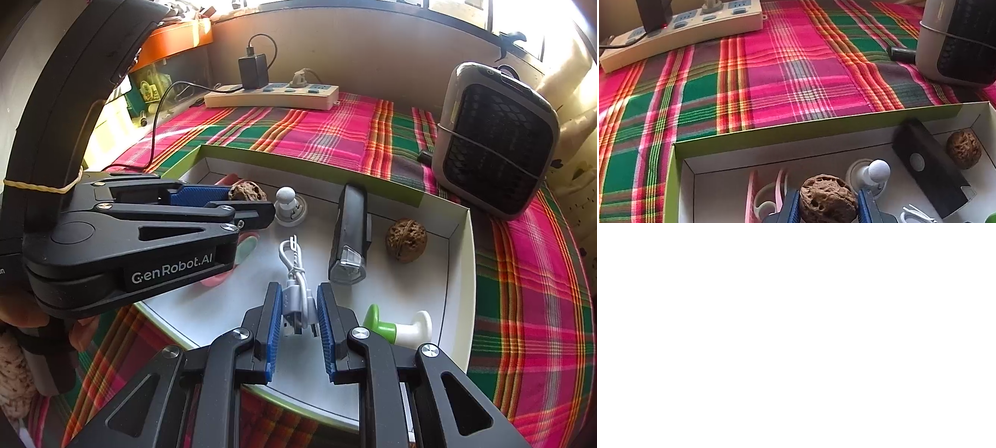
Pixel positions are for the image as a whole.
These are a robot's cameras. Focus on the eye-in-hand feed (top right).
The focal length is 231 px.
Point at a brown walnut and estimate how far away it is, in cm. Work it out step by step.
Location: (828, 203)
Edge pixels: (799, 203), (857, 203)
Span in the image = 857 - 799 = 58 px
Physical span ≈ 2.8 cm
Depth = focal length · physical span / span in the image = 231 · 2.8 / 58 = 11.2 cm
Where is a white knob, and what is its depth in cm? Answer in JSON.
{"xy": [875, 172], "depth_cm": 11.6}
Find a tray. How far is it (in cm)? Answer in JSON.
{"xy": [769, 131], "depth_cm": 12.3}
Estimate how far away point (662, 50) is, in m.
0.23
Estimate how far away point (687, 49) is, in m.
0.23
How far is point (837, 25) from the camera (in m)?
0.29
